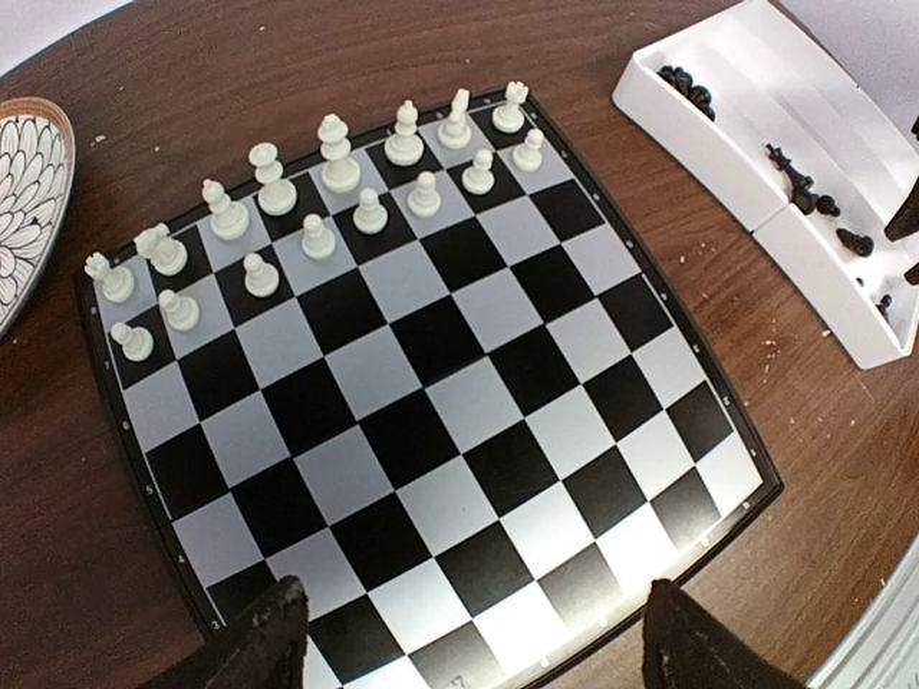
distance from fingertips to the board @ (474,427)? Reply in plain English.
About 112 millimeters.
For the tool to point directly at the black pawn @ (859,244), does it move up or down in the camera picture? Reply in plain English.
Should be up.
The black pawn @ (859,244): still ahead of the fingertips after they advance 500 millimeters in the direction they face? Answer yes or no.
no
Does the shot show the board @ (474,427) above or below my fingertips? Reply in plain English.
In the shot, the board @ (474,427) is above the fingertips.
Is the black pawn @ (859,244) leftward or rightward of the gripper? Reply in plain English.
Right for the black pawn @ (859,244).
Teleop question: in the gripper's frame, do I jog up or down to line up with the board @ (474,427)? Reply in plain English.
Move the gripper down.
